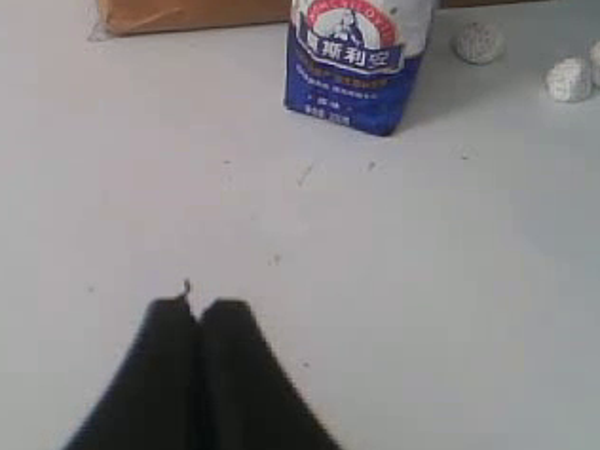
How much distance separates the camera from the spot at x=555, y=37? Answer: 43.0cm.
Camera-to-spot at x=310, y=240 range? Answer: 33.0cm.
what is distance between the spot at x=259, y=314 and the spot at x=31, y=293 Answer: 7.4cm.
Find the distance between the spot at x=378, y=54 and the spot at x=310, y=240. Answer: 7.2cm.
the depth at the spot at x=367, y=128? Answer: 36.6cm.
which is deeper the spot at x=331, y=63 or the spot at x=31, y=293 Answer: The spot at x=331, y=63.
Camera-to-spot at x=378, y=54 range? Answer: 33.8cm.
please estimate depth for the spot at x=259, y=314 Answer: 30.5cm.
